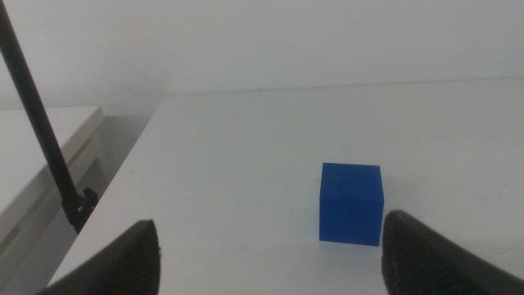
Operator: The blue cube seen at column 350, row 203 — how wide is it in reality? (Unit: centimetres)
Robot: ~5.0 centimetres.
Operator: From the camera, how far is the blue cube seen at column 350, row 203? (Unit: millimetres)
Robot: ~303 millimetres.
